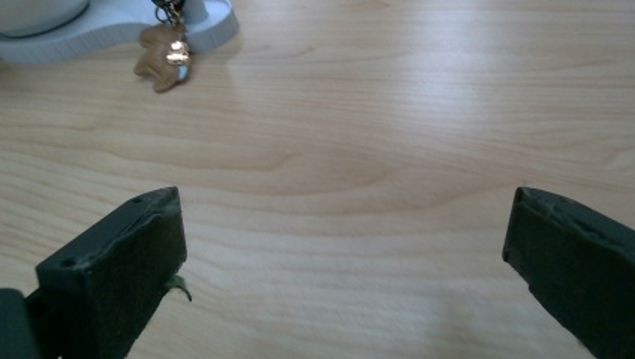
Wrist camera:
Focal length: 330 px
In the real scene, the charm at (162, 57) and the spot at (581, 299) are separated by 248 mm, point to point.
Seen from the camera, the charm at (162, 57) lies at a depth of 222 mm.
The depth at the spot at (406, 135) is 171 mm.
The distance between the lens and the spot at (114, 269) is 61 mm.
The spot at (175, 337) is at a depth of 124 mm.
